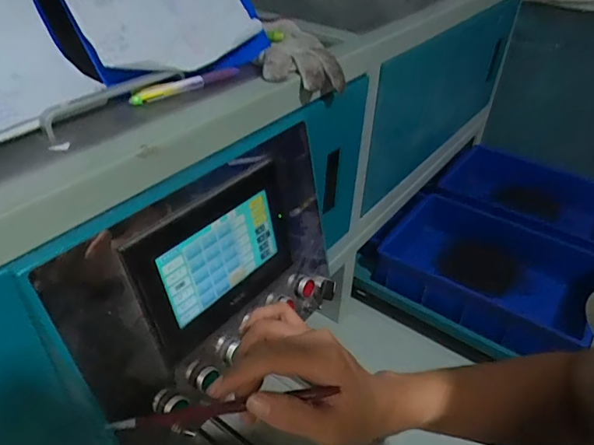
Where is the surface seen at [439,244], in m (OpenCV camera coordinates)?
(0.314, 0.049, 1.026)

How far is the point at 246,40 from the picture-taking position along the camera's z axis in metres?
0.579

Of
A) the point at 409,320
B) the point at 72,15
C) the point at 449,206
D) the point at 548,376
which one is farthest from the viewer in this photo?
the point at 449,206

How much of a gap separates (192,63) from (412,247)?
0.669 m

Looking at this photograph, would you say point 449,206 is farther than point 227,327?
Yes

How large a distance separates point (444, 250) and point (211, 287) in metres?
0.683

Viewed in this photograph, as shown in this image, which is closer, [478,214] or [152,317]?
[152,317]

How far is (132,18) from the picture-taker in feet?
1.682

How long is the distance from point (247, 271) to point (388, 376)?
215 mm

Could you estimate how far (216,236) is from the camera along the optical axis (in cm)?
47.7

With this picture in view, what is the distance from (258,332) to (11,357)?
209mm

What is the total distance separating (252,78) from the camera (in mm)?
548

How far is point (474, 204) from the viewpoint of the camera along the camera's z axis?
1.053 m

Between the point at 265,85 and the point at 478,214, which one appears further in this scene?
the point at 478,214

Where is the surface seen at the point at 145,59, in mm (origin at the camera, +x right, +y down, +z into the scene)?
(-164, -177, 504)

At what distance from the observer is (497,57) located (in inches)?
51.81

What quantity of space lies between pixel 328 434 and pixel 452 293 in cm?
63.8

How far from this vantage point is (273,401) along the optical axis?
0.298 m

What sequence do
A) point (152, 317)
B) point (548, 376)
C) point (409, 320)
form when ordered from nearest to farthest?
point (548, 376), point (152, 317), point (409, 320)

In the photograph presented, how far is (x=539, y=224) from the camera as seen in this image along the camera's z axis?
3.466 ft

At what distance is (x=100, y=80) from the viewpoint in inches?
19.10

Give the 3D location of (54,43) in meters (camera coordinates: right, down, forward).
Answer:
(-0.261, -0.193, 0.502)

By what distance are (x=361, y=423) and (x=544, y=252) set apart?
0.856 metres
